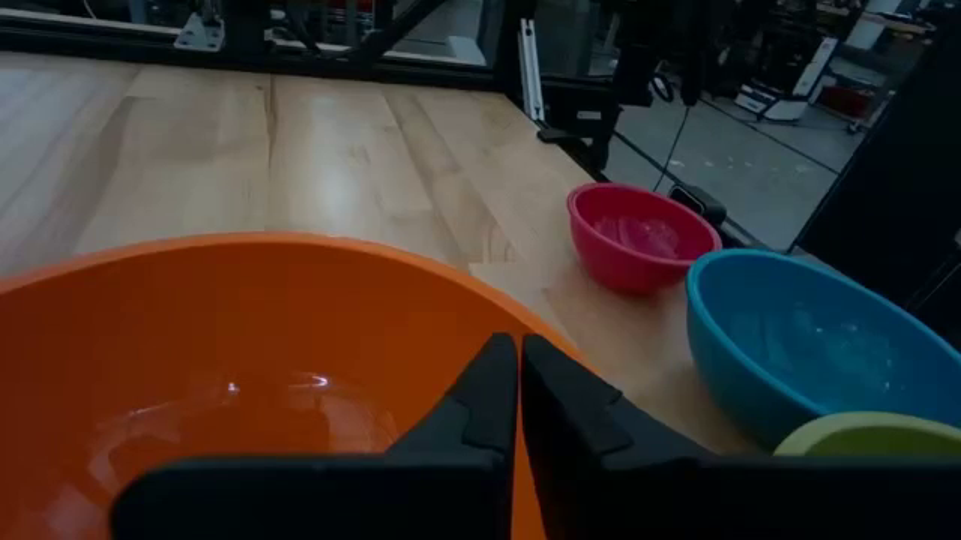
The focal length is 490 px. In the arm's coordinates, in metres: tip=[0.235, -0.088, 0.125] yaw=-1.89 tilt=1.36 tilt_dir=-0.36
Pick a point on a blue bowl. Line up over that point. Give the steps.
Blue bowl: pixel (808, 351)
Where the gripper would land: below the image
Gap right in the image ≈ 0.218 m
Gap up in the image ≈ 0.154 m
Image right, in the arm's axes = (cos(yaw), sin(yaw)) = (cos(-1.89), sin(-1.89)) = (-0.314, -0.949)
Image up, in the arm's axes = (-sin(yaw), cos(yaw)) = (0.949, -0.314)
Move = gap right · image right + gap up · image up = 0.218 · (-0.314, -0.949) + 0.154 · (0.949, -0.314) = (0.078, -0.255) m
Goal = tip + move = (0.235, -0.088) + (0.078, -0.255) = (0.313, -0.343) m
Distance to move = √(0.078² + (-0.255)²) = 0.267 m
Lined up before the move (within 0.02 m)? 0.267 ≥ 0.02, so no
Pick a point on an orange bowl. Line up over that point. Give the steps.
Orange bowl: pixel (262, 342)
Where the gripper would land: below the image
Gap right in the image ≈ -0.094 m
Gap up in the image ≈ 0.077 m
Image right, in the arm's axes = (cos(yaw), sin(yaw)) = (cos(-1.89), sin(-1.89)) = (-0.314, -0.949)
Image up, in the arm's axes = (-sin(yaw), cos(yaw)) = (0.949, -0.314)
Move = gap right · image right + gap up · image up = -0.094 · (-0.314, -0.949) + 0.077 · (0.949, -0.314) = (0.103, 0.065) m
Goal = tip + move = (0.235, -0.088) + (0.103, 0.065) = (0.338, -0.023) m
Distance to move = √(0.103² + 0.065²) = 0.122 m
Lined up before the move (within 0.02 m)? 0.122 ≥ 0.02, so no
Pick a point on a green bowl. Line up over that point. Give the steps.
Green bowl: pixel (849, 434)
Where the gripper would land: below the image
Gap right in the image ≈ 0.146 m
Gap up in the image ≈ 0.046 m
Image right, in the arm's axes = (cos(yaw), sin(yaw)) = (cos(-1.89), sin(-1.89)) = (-0.314, -0.949)
Image up, in the arm's axes = (-sin(yaw), cos(yaw)) = (0.949, -0.314)
Move = gap right · image right + gap up · image up = 0.146 · (-0.314, -0.949) + 0.046 · (0.949, -0.314) = (-0.002, -0.153) m
Goal = tip + move = (0.235, -0.088) + (-0.002, -0.153) = (0.233, -0.241) m
Distance to move = √((-0.002)² + (-0.153)²) = 0.153 m
Lined up before the move (within 0.02 m)? 0.153 ≥ 0.02, so no
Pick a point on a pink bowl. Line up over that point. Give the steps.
Pink bowl: pixel (641, 237)
Where the gripper would land: below the image
Gap right in the image ≈ 0.136 m
Gap up in the image ≈ 0.273 m
Image right, in the arm's axes = (cos(yaw), sin(yaw)) = (cos(-1.89), sin(-1.89)) = (-0.314, -0.949)
Image up, in the arm's axes = (-sin(yaw), cos(yaw)) = (0.949, -0.314)
Move = gap right · image right + gap up · image up = 0.136 · (-0.314, -0.949) + 0.273 · (0.949, -0.314) = (0.216, -0.215) m
Goal = tip + move = (0.235, -0.088) + (0.216, -0.215) = (0.451, -0.303) m
Distance to move = √(0.216² + (-0.215)²) = 0.305 m
Lined up before the move (within 0.02 m)? 0.305 ≥ 0.02, so no
